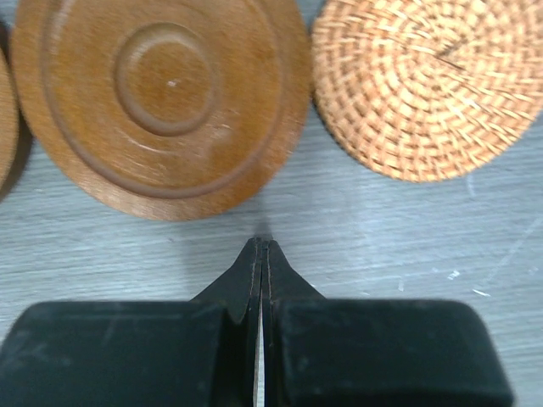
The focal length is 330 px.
Tell me if pixel x=170, y=181 is nearer to the camera than 3.6 inches. No.
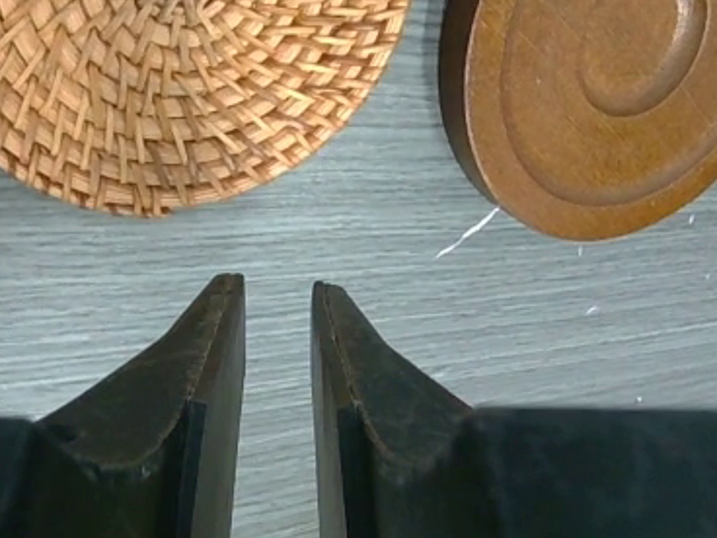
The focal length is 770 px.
Tell me if pixel x=435, y=369 is nearer to the camera than 4 inches. No.
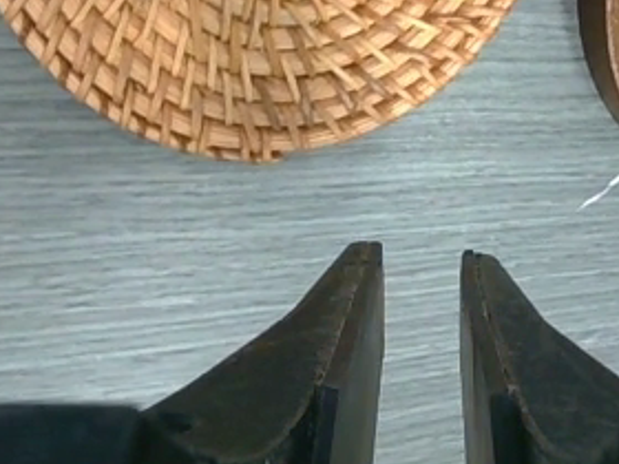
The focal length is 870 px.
Tell me if pixel x=348, y=235 is nearer to the camera than 5.5 inches. No.
